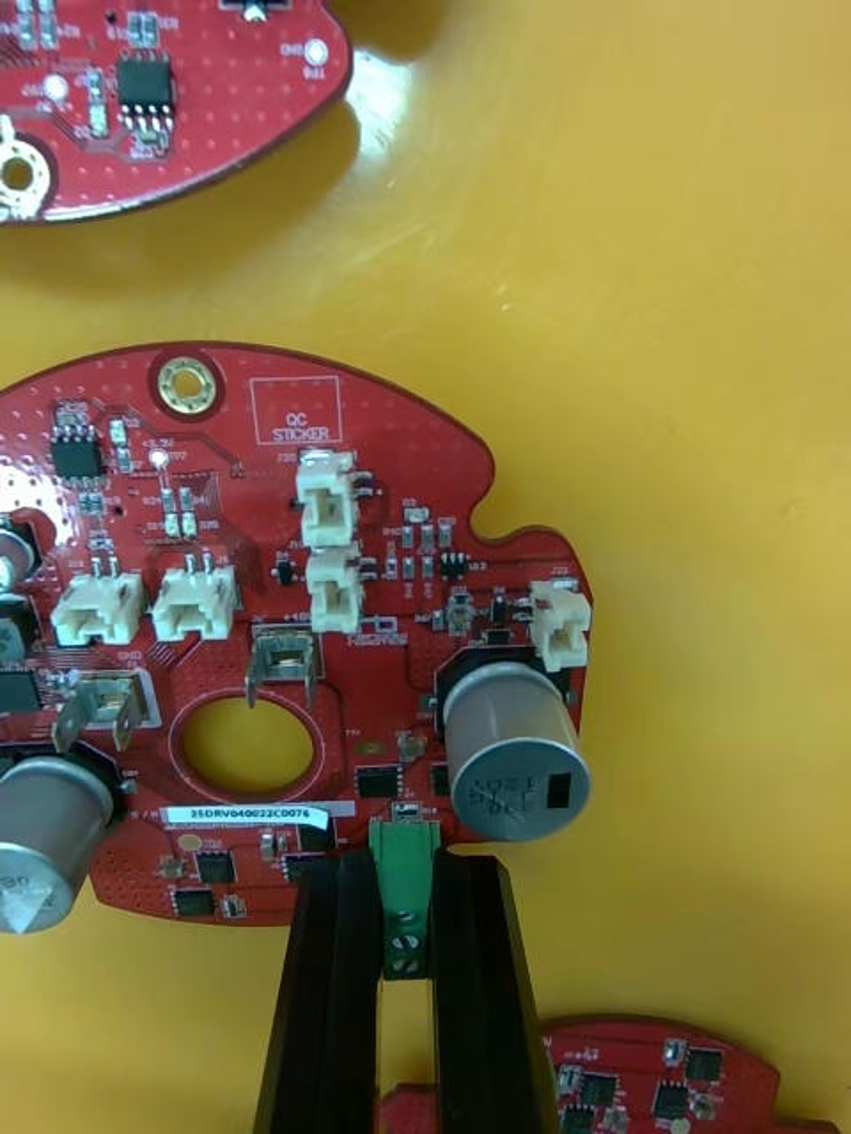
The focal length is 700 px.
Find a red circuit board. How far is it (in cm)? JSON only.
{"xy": [240, 466], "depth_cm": 7.7}
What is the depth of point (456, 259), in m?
0.084
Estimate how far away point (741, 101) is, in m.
0.080
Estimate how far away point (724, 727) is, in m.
0.103
